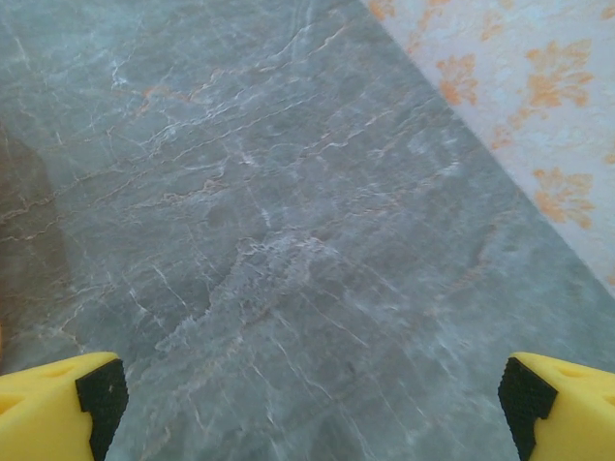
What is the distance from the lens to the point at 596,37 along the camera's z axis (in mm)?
237

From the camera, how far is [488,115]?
0.329 metres

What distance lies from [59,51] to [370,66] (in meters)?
0.219

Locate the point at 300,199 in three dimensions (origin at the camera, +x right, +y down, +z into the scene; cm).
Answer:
(-0.4, -1.8, 22.1)

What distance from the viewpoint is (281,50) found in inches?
11.34

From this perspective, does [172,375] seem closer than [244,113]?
Yes

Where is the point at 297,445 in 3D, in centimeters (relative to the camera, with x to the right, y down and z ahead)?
(-0.4, 9.0, 15.8)

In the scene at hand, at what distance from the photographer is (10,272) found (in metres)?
0.173

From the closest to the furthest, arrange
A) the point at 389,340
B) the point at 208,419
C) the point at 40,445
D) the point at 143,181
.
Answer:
1. the point at 40,445
2. the point at 208,419
3. the point at 389,340
4. the point at 143,181

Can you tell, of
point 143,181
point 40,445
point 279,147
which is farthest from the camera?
point 279,147

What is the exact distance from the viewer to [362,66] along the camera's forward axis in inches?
11.65

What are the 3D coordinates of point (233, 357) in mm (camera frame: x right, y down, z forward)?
(-33, 57, 171)

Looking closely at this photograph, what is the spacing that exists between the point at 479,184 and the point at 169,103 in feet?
0.692

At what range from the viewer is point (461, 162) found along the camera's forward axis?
0.854 ft

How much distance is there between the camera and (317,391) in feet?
0.556

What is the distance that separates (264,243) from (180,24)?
0.639ft

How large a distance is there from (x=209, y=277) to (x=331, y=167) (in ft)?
0.337

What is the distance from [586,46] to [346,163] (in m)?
0.176

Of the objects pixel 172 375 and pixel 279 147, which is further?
pixel 279 147

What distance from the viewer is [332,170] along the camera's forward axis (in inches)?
9.30

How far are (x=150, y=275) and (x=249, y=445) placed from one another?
0.292 feet

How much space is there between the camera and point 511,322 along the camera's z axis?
0.204 metres

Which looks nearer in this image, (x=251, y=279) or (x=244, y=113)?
(x=251, y=279)
